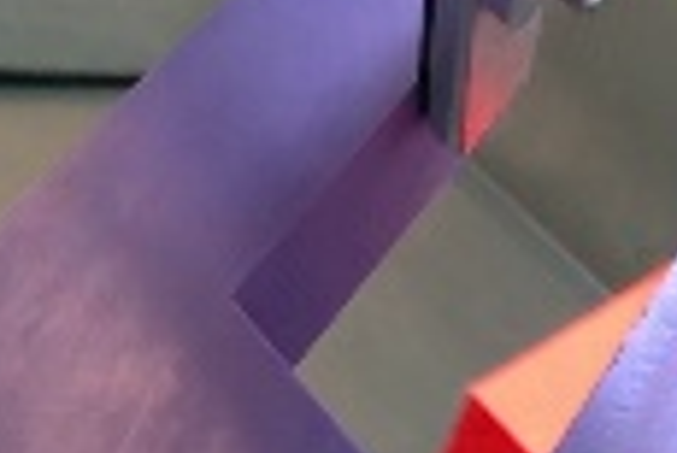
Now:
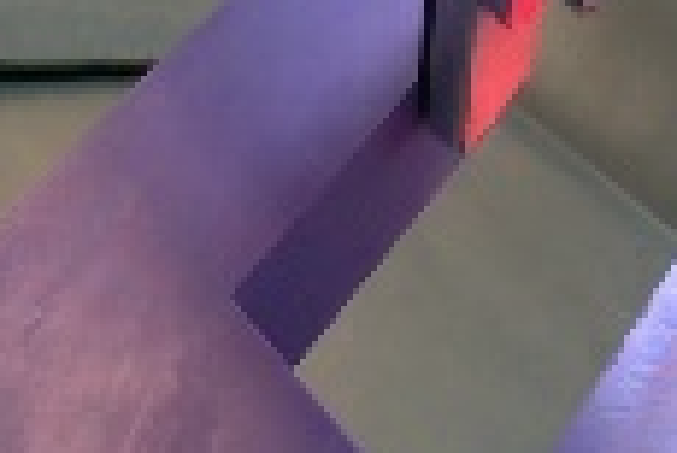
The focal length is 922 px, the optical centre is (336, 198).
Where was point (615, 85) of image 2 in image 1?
[533, 118]
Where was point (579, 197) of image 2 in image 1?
[489, 224]
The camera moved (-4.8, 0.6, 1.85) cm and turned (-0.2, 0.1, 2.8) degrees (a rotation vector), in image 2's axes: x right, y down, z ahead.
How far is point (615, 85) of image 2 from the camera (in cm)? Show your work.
In image 1: (533, 118)
Lens distortion: small, but non-square pixels can throw off triangulation
Estimated depth: about 55.1 cm
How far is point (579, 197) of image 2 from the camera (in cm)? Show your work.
In image 1: (489, 224)
Lens distortion: small
Without the rotation = (489, 224) rotated by (0.2, -0.1, -2.8) degrees = (488, 213)
Shift in x = 488 - 579 = -91 px
Pixels from centre = 488 - 336 = 152 px
Depth = (focal length * move right - pixels from centre * move ahead) / shift = (922 * (-4.8) - 152 * 1.85) / (-91) = (-4425.6 - 281.2) / (-91) = -4706.8 / (-91) = 51.7 cm
